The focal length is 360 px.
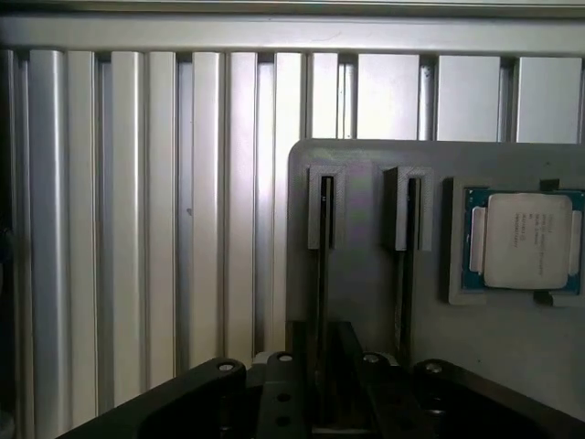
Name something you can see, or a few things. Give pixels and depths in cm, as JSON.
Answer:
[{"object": "similar strip", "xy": [403, 274], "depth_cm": 16.7}, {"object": "grey holder", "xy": [366, 238], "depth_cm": 17.0}, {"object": "processor chip", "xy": [529, 240], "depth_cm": 15.6}, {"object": "ram", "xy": [321, 274], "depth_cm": 15.7}]

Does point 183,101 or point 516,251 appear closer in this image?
point 516,251

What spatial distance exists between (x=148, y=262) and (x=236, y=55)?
11.1cm

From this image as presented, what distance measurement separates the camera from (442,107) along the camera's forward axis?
6.87 inches

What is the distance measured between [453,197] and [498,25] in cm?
9.1

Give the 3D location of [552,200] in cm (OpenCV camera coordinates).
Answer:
(11.4, -1.0, 15.6)

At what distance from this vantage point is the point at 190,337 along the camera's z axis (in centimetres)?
18.2

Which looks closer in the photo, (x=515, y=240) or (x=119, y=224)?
(x=515, y=240)

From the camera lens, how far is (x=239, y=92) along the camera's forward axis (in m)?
0.176

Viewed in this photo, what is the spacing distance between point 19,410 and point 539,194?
272 mm

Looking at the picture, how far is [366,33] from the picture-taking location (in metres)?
0.173

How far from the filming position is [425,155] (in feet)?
0.553

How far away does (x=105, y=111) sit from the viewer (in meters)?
0.178

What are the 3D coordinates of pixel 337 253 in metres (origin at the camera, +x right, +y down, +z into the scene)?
(0.022, 0.014, 0.171)

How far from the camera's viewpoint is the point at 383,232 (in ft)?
0.555

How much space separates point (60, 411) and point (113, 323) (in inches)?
2.11

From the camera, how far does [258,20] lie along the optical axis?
0.574 ft
